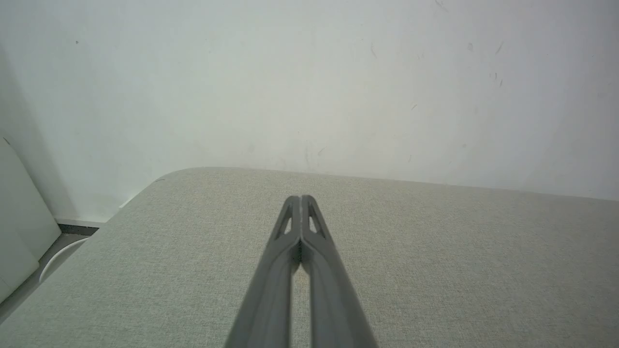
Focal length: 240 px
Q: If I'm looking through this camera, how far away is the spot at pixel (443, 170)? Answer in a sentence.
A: From the viewpoint of this photo, the spot at pixel (443, 170) is 61.9 centimetres away.
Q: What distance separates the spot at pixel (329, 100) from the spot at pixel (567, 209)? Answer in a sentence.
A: The real-world distance between the spot at pixel (329, 100) and the spot at pixel (567, 209) is approximately 48.2 centimetres.
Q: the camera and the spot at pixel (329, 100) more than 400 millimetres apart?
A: yep
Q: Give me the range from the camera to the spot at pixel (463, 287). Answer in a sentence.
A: The spot at pixel (463, 287) lies at roughly 24.0 centimetres from the camera.
